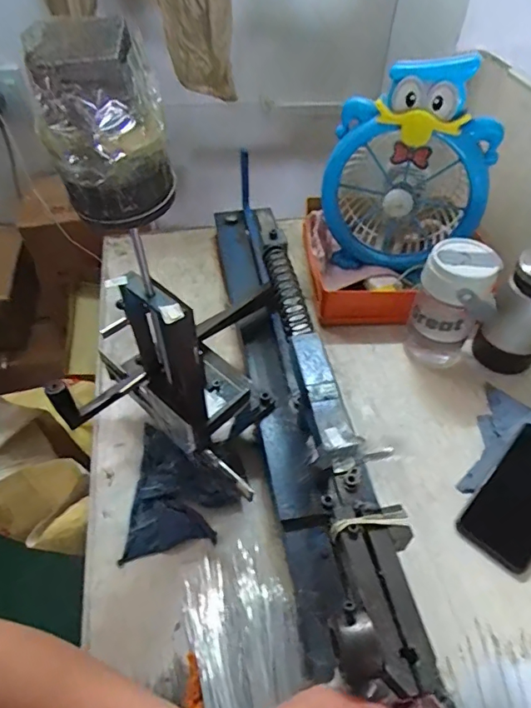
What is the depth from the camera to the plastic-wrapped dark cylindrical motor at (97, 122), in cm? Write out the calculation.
Opposite edges: (81, 18), (119, 228)
True size across the view ~ 11.1 cm
Size in the image = sqrt((119 - 81)**2 + (228 - 18)**2) = 213 px
Focal length ~ 470 px
Distance from the camera = focal length * true size / size in the image = 470 * 11.1 / 213 = 24.5 cm
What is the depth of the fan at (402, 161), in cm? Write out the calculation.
Opposite edges: (412, 60), (412, 271)
True size across the view ~ 30.6 cm
Size in the image = 271 - 60 = 211 px
Distance from the camera = focal length * true size / size in the image = 470 * 30.6 / 211 = 68.2 cm
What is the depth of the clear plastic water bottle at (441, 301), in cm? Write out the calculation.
Opposite edges: (473, 239), (425, 365)
True size across the view ~ 17.3 cm
Size in the image = sqrt((473 - 425)**2 + (365 - 239)**2) = 135 px
Distance from the camera = focal length * true size / size in the image = 470 * 17.3 / 135 = 60.2 cm
